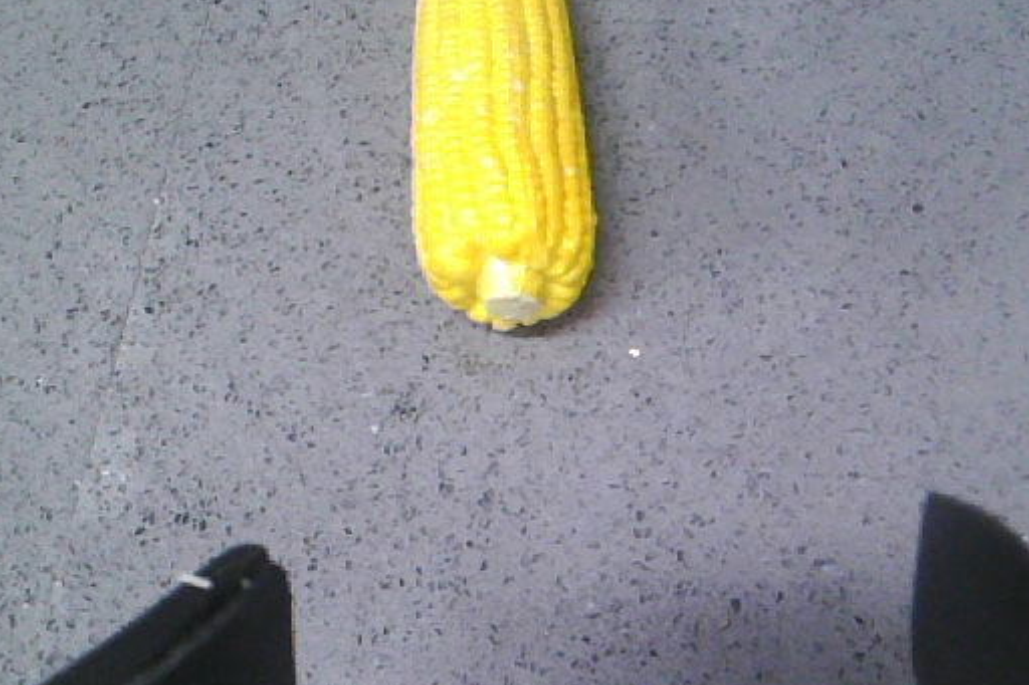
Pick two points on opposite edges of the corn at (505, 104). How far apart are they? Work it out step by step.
True size ≈ 4.9 cm
Opposite edges: (412, 107), (582, 103)
Size in pixels = sqrt((582 - 412)^2 + (107 - 103)^2) = 170 px
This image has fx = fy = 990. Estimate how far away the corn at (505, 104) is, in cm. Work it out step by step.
Depth = focal length * true size / size in pixels = 990 * 4.9 / 170 = 28.5 cm
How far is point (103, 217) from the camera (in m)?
0.306
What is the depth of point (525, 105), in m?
0.271
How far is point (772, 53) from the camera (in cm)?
34.1
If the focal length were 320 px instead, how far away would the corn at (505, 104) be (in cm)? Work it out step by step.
Depth = focal length * true size / size in pixels = 320 * 4.9 / 170 = 9.2 cm
